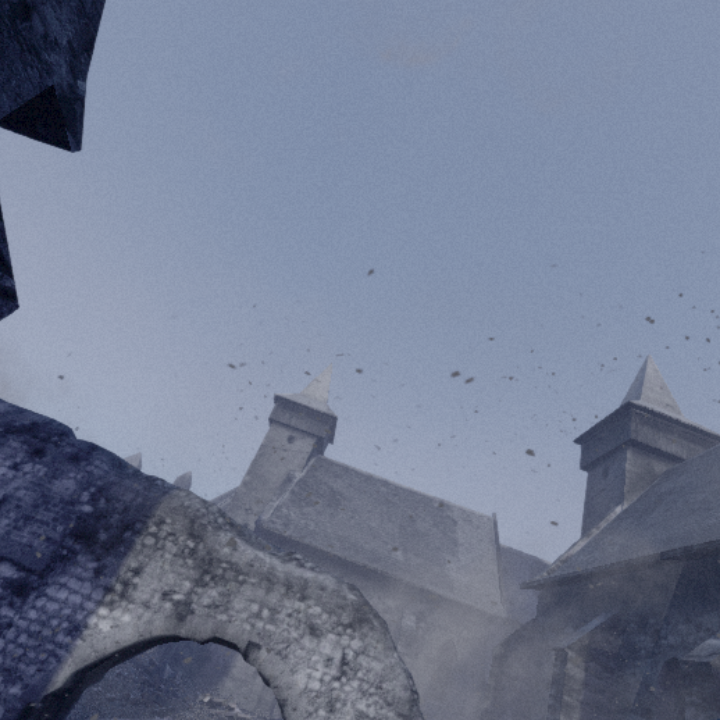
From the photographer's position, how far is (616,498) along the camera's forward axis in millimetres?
16861

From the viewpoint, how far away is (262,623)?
16.1 feet

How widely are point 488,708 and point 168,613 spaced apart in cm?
1315

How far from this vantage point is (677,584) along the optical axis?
350 inches

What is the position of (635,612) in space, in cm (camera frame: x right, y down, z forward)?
(649, 593, 980)

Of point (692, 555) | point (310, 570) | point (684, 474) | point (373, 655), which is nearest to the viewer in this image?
point (373, 655)

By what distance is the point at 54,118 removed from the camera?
529cm

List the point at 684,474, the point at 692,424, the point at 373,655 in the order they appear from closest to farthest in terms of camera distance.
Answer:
the point at 373,655 < the point at 684,474 < the point at 692,424

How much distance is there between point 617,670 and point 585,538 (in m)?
6.36

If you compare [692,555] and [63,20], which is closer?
[63,20]

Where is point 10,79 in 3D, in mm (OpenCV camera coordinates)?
(-3343, -2676, 4611)

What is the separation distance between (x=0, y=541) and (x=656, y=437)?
20.4 metres

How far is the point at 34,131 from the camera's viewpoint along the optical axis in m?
5.48

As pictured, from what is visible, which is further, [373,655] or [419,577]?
[419,577]

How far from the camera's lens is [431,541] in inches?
980

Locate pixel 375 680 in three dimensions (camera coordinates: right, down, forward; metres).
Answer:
(0.18, 3.44, 4.58)

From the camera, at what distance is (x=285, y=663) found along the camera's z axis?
15.4ft

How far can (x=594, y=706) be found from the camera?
930 cm

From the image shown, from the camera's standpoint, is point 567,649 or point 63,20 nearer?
point 63,20

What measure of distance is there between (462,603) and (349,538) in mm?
6539

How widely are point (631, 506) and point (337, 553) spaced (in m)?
13.5

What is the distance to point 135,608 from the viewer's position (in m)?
5.03

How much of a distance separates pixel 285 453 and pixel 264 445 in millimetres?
1423
